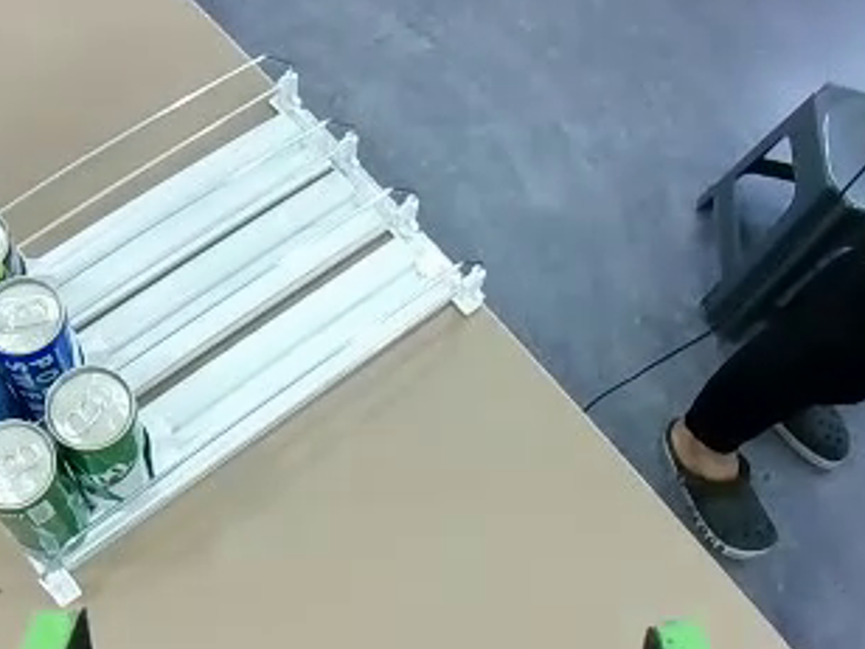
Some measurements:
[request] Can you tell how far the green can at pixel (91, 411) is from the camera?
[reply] 55.5 cm
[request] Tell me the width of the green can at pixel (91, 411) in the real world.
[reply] 4.6 cm
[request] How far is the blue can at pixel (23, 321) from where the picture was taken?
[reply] 57.2 cm
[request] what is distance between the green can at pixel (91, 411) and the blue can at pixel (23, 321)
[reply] 7.1 cm
